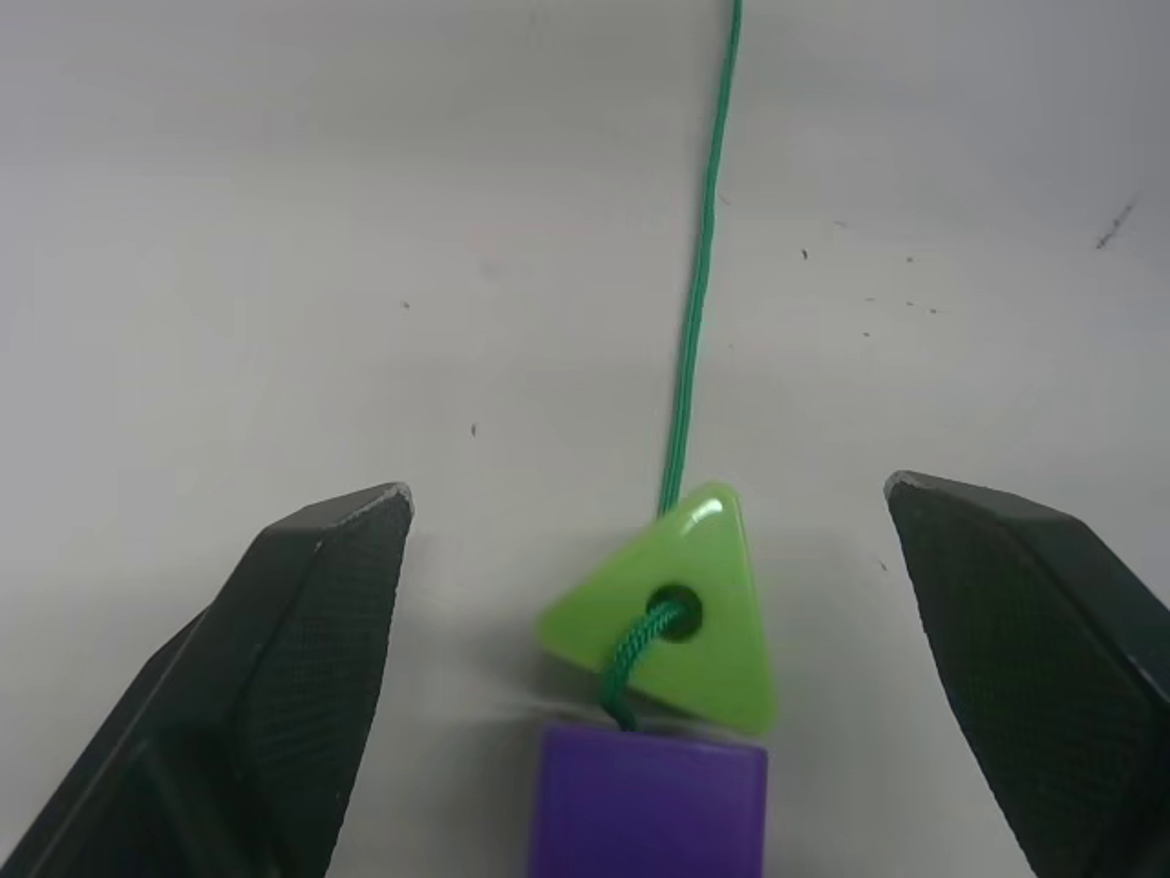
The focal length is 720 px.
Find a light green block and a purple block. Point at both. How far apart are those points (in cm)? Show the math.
Light green block: pixel (713, 675), depth ≈ 9.8 cm
Purple block: pixel (631, 805), depth ≈ 8.6 cm
Gap across the image ≈ 1.7 cm
Depth gap = 9.8 − 8.6 = 1.2 cm
Distance = √(gap across the image² + depth gap²) = √(1.7² + 1.2²) = 2.1 cm
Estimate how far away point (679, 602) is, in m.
0.100
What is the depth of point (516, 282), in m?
0.149
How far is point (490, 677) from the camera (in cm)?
11.4
